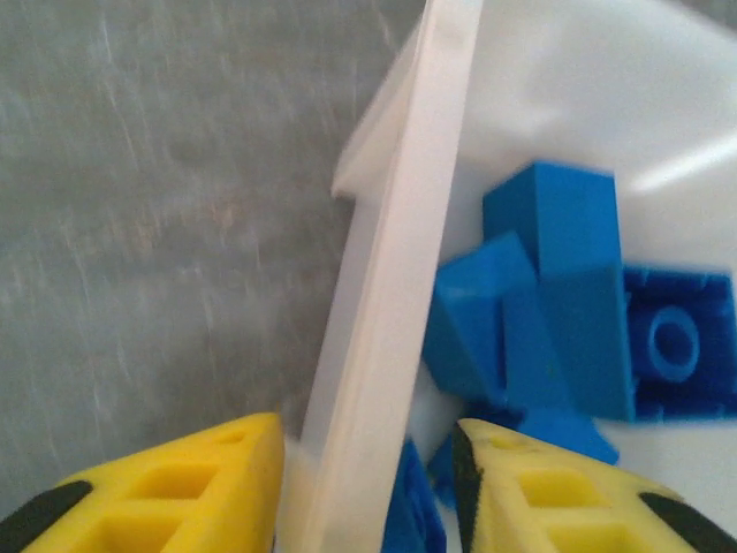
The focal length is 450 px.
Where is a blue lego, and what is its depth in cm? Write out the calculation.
Location: (462, 350)
Edge pixels: (456, 394), (495, 238)
Span in pixels = √((495 − 456)² + (394 − 238)²) = 161 px
True span ≈ 4.7 cm
Depth = focal length × true span / span in pixels = 450 × 4.7 / 161 = 13.1 cm
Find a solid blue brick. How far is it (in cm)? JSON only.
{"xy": [559, 207], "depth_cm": 14.1}
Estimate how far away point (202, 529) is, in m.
0.056
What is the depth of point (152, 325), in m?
0.132
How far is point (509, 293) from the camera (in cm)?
12.5
